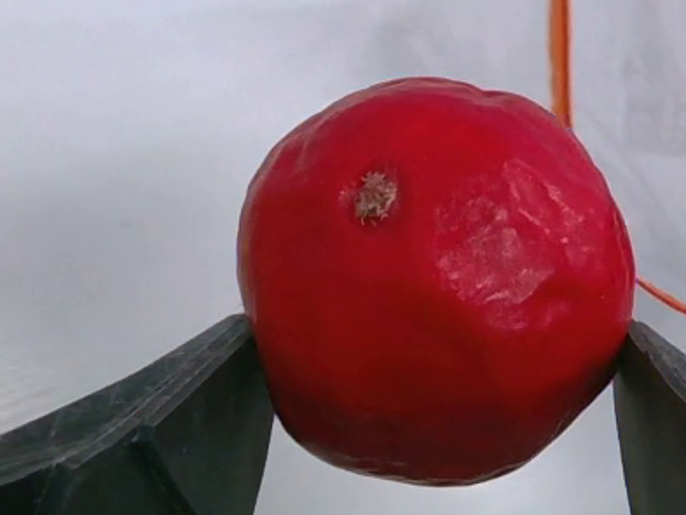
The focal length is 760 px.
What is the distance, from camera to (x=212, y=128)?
0.425m

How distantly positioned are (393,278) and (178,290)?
0.964ft

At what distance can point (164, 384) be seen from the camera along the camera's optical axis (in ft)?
0.360

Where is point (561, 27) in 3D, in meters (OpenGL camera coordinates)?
(0.177, 0.188, -0.595)

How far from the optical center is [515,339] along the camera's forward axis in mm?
108

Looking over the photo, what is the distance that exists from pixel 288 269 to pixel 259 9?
38.1 cm

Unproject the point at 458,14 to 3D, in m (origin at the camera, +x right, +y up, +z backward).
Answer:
(0.085, 0.178, -0.546)

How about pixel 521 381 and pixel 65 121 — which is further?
pixel 65 121

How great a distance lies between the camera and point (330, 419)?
118mm

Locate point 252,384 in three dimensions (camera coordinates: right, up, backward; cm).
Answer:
(-1.5, -2.2, -13.4)

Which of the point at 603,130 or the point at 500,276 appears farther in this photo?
the point at 603,130

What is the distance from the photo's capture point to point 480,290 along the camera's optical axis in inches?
4.19

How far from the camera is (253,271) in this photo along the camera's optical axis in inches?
4.83

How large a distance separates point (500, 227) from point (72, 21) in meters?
0.358

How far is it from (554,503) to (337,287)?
39.0 centimetres

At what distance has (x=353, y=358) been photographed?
11.2cm

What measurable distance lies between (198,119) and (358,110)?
31.6 centimetres

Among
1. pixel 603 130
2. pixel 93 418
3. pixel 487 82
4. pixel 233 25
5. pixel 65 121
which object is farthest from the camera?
pixel 603 130

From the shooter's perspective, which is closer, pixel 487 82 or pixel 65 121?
pixel 65 121

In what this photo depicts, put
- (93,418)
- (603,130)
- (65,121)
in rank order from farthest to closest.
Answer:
(603,130), (65,121), (93,418)

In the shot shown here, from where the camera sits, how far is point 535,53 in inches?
22.52

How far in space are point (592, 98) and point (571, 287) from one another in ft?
1.724

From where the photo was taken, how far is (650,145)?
60.7 cm
